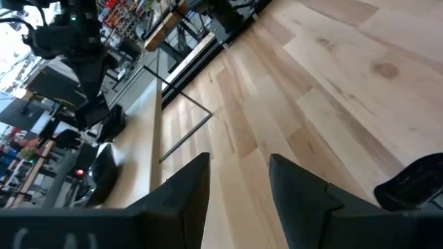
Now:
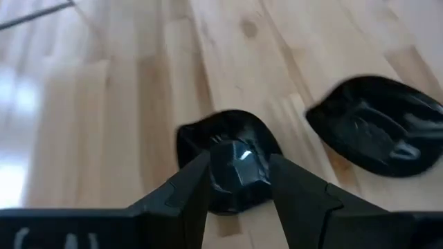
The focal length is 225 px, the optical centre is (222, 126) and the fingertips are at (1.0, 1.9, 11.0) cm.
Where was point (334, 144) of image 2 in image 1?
out of view
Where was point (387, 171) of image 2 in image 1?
out of view
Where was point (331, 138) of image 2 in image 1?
out of view
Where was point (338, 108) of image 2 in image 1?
out of view
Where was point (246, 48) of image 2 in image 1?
[395, 89]
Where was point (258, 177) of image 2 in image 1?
out of view
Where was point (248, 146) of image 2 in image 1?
out of view
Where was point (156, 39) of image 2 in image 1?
[295, 114]
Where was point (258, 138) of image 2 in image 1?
out of view
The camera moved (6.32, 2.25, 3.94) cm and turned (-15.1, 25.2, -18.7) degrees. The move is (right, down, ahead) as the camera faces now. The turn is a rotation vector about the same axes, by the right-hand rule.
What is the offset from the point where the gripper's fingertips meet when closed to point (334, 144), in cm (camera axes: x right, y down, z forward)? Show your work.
Same point in image 1: out of view, so can't triangulate
Depth ≈ 17.7 cm
Right of the camera = (x - centre x) * depth / focal length = (334 - 222) * 17.7 / 225 = 8.8 cm
Down from the camera = (y - centre y) * depth / focal length = (144 - 126) * 17.7 / 225 = 1.4 cm
From the fingertips = (right, down, depth) - fingertips = (8.8, 1.4, 17.7) - (1.0, 1.9, 11.0) = (7.8, -0.5, 6.7) cm
Between the fingers? no
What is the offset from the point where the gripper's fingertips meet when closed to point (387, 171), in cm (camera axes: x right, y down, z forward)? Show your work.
Same point in image 1: out of view, so can't triangulate
Depth ≈ 16.4 cm
Right of the camera ≈ 12.2 cm
Down from the camera ≈ 3.3 cm
From the fingertips = (right, down, depth) - fingertips = (12.2, 3.3, 16.4) - (1.0, 1.9, 11.0) = (11.2, 1.4, 5.4) cm
Between the fingers? no
